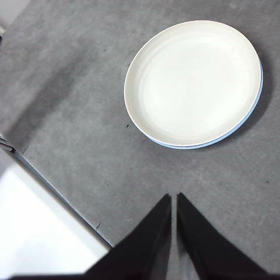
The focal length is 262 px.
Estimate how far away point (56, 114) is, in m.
0.495
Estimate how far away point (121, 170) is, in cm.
40.4
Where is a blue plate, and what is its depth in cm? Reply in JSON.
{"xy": [249, 110], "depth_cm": 34.2}
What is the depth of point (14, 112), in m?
0.537
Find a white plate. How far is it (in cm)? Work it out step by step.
Pixel: (192, 80)
Endpoints: (138, 128), (248, 40)
Size in pixels = √((248 − 138)² + (128 − 40)²) = 141 px
Actual size ≈ 20.0 cm
Distance = focal length × actual size ÷ size in pixels = 262 × 20.0 ÷ 141 = 37.2 cm
